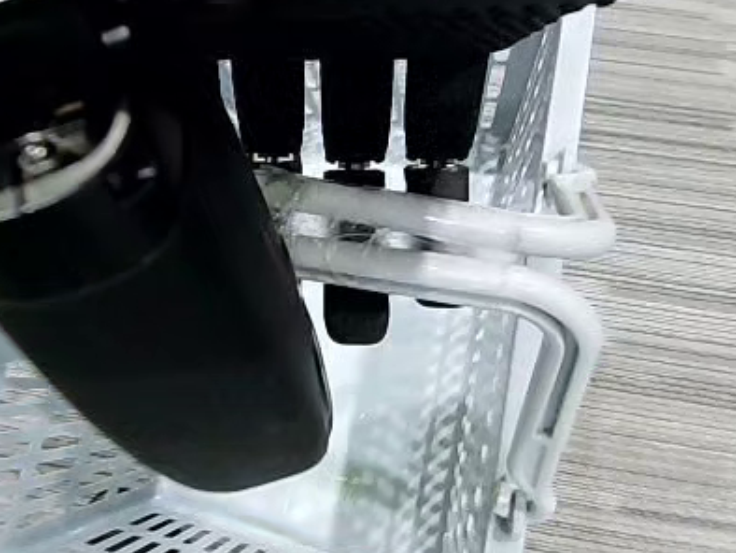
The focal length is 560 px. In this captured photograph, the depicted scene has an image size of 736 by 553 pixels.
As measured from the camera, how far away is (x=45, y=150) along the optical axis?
50 millimetres

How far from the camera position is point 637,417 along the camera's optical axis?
63.3 centimetres

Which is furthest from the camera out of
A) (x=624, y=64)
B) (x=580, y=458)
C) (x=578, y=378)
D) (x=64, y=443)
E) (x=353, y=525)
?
(x=624, y=64)

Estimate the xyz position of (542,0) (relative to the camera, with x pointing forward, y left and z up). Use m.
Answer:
(0.060, -0.018, 0.029)

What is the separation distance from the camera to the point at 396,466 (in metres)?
0.453

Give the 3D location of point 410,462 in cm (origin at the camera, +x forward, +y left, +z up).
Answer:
(45.5, -3.1, -14.2)

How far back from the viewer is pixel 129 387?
0.067 metres

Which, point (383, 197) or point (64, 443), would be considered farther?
point (64, 443)

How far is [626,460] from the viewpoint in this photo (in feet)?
2.016

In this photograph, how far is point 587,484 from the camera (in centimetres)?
60.3

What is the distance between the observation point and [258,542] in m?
0.403

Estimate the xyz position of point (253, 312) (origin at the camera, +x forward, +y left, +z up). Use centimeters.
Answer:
(6.8, 1.4, -0.4)

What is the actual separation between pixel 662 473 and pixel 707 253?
27.2cm

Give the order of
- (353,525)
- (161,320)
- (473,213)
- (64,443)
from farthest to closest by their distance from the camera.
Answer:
(353,525), (64,443), (473,213), (161,320)

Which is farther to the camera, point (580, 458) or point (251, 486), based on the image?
point (580, 458)

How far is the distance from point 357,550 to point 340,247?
1.239ft

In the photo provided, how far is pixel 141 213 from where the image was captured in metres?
0.052

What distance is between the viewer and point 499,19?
63 millimetres

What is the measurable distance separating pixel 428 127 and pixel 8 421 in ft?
0.952

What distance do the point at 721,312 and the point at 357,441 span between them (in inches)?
18.68

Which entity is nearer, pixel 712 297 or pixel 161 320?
pixel 161 320

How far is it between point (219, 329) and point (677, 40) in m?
0.992

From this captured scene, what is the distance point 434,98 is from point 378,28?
42mm
